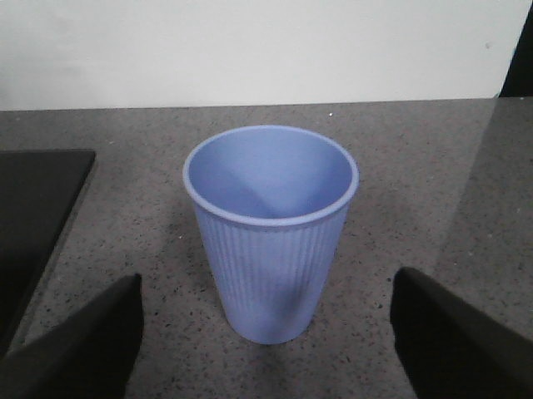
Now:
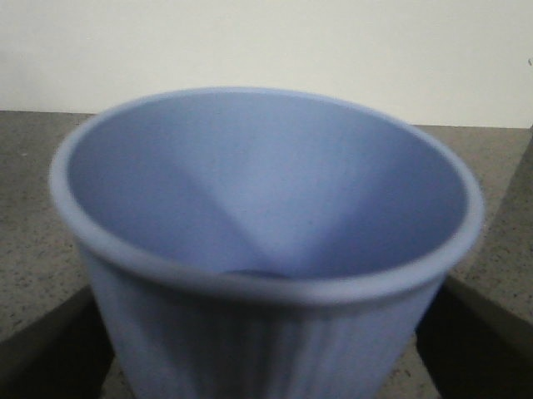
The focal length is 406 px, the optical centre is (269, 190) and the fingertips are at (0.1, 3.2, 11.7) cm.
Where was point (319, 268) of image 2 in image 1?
[294, 212]
